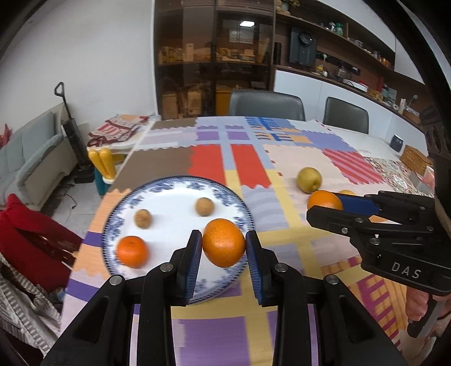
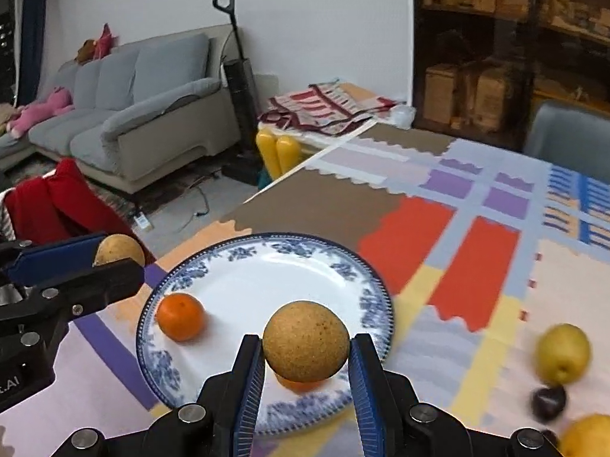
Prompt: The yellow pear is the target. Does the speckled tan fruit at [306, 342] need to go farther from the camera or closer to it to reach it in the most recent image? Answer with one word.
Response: farther

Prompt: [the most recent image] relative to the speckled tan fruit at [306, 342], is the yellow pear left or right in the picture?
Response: right

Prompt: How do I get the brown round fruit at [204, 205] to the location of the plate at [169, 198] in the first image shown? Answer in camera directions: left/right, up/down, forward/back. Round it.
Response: left 6 centimetres, up 1 centimetre, forward 3 centimetres

